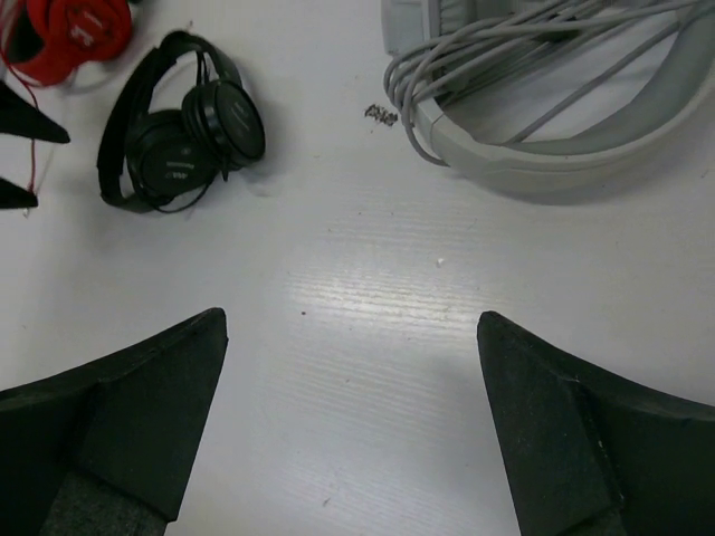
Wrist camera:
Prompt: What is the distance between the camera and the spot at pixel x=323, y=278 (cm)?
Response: about 32.0 cm

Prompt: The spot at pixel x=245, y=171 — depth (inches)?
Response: about 14.5 in

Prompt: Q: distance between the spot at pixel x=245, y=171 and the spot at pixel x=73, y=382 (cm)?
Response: about 30.6 cm

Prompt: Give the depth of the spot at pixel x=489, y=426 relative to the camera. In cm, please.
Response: about 25.7 cm

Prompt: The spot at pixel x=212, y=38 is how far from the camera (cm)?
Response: about 41.7 cm

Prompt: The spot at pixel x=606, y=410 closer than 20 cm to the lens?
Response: yes

